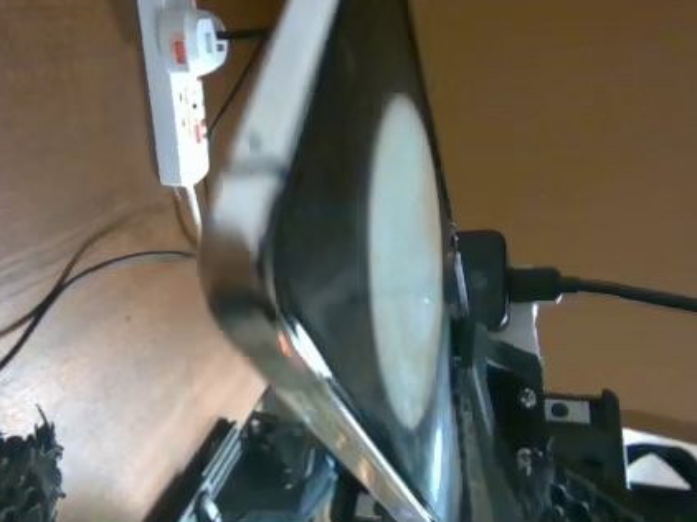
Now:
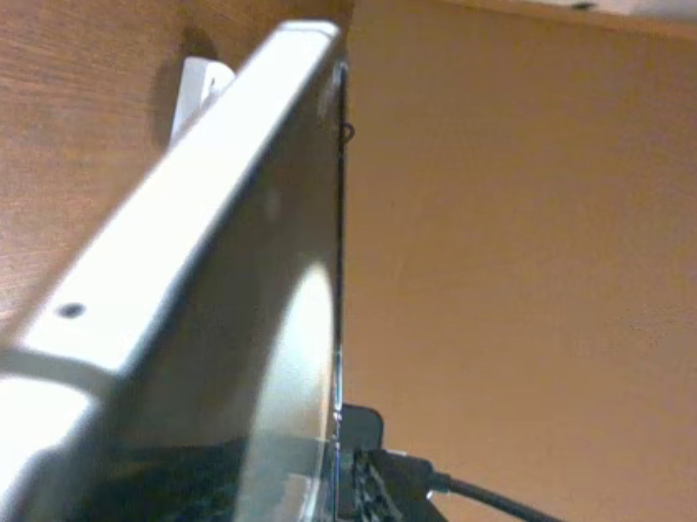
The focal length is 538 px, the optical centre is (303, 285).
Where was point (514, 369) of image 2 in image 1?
[554, 191]
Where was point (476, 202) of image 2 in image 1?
[478, 25]
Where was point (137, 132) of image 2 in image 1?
[107, 36]
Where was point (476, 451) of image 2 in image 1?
hidden
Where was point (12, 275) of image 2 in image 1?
[32, 207]
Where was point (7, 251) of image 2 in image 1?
[19, 185]
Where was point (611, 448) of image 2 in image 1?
[670, 244]
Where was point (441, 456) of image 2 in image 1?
hidden
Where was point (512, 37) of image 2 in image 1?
out of view
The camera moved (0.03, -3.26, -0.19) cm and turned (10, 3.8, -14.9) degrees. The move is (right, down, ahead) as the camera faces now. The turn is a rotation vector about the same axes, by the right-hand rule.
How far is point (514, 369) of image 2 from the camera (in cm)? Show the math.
Match in image 1: (554, 191)
Lens distortion: small
With the camera's turn undone = (554, 191) rotated by (-10, -3.8, 14.9) degrees = (514, 347)
Disparity in y = 347 - 369 = -22 px
Pixels from centre = 347 - 285 = 62 px
Depth = (focal length · move down - pixels from centre · move ahead) / disparity = (538 · (-3.26) - 62 · (-0.19)) / (-22) = (-1753.88 - (-11.78)) / (-22) = -1742.1 / (-22) = 79.2 cm
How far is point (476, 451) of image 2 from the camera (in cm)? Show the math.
Match in image 1: hidden, so can't triangulate
Depth by eye ≈ 82.4 cm
